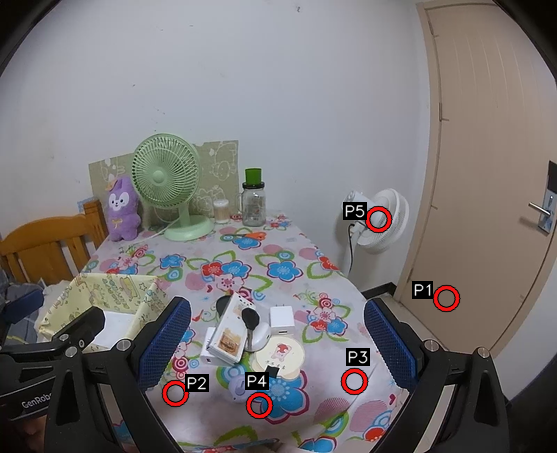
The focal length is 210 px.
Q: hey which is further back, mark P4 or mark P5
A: Mark P5.
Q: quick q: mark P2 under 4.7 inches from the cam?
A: No.
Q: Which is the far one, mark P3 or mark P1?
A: Mark P1.
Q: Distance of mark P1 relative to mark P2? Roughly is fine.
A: Approx. 53 inches.
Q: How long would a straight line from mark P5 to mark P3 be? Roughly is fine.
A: Approx. 27 inches.
